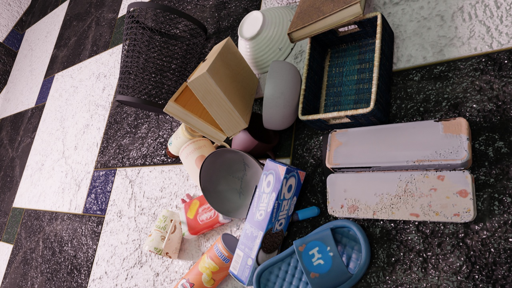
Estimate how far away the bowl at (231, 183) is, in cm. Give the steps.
Opposite edges: (241, 151), (219, 213)
Actual span: about 13.4 cm
Apparent span = sqrt((241 - 219)^2 + (213 - 151)^2) = 66 px
Focal length: about 370 px
Depth = focal length * actual span / apparent span = 370 * 13.4 / 66 = 75.1 cm
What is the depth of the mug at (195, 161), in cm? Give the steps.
Opposite edges: (225, 143), (194, 182)
Actual span: about 11.2 cm
Apparent span = sqrt((225 - 194)^2 + (182 - 143)^2) = 50 px
Depth = focal length * actual span / apparent span = 370 * 11.2 / 50 = 82.9 cm
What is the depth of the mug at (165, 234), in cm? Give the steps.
Opposite edges: (173, 211), (159, 255)
Actual span: about 10.3 cm
Apparent span = sqrt((173 - 159)^2 + (255 - 211)^2) = 46 px
Depth = focal length * actual span / apparent span = 370 * 10.3 / 46 = 82.8 cm
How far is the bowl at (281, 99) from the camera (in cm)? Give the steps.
Opposite edges: (285, 61), (277, 130)
Actual span: about 13.6 cm
Apparent span = sqrt((285 - 277)^2 + (130 - 61)^2) = 69 px
Depth = focal length * actual span / apparent span = 370 * 13.6 / 69 = 72.9 cm
